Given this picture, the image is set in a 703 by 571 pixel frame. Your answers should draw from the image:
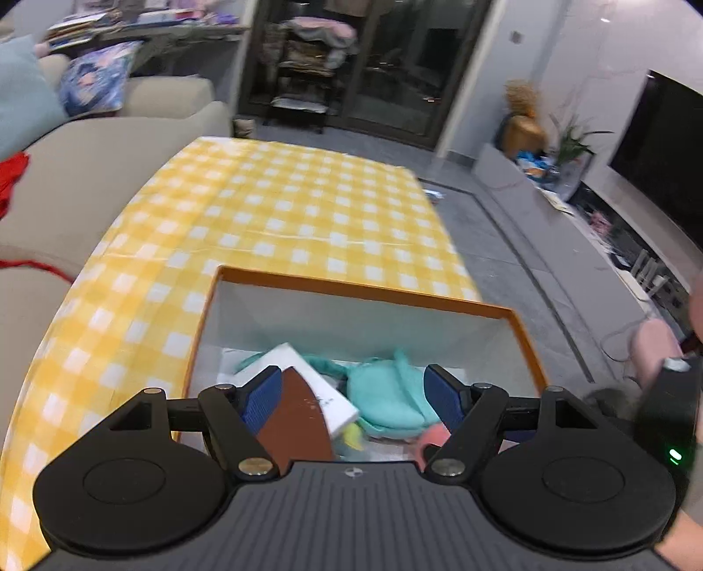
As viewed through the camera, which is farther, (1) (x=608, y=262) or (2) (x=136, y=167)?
(1) (x=608, y=262)

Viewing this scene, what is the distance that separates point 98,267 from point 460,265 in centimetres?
58.2

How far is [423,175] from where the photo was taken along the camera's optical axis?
2042 mm

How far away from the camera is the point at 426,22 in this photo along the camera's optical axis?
1.805 m

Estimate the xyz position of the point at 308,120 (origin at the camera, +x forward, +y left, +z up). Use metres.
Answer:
(2.126, 0.314, 1.244)

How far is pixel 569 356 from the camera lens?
1.106 metres

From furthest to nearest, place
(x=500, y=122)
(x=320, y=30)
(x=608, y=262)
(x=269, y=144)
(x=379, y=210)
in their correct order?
1. (x=500, y=122)
2. (x=320, y=30)
3. (x=608, y=262)
4. (x=269, y=144)
5. (x=379, y=210)

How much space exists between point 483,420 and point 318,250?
431 millimetres

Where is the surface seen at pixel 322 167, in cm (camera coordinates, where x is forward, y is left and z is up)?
(71.5, 6.9, 28.9)

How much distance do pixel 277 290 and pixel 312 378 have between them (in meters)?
0.081

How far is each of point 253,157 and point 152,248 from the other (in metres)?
0.372

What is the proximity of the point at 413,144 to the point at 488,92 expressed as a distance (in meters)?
0.787

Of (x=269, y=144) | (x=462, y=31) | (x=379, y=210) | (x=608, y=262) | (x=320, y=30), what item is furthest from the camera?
(x=462, y=31)

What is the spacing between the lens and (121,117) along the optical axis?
760mm

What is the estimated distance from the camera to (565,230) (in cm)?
148.1

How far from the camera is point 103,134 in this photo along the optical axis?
24.29 inches

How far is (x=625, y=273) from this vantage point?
3.810ft

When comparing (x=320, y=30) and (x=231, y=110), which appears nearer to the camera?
(x=320, y=30)

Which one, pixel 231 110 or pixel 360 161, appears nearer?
pixel 360 161

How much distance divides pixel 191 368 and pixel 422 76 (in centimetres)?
271.8

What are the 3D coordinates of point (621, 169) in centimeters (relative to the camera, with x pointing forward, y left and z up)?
(120.3, -142.8, 65.5)

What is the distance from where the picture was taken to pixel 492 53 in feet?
6.056

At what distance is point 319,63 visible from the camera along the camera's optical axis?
6.006 feet
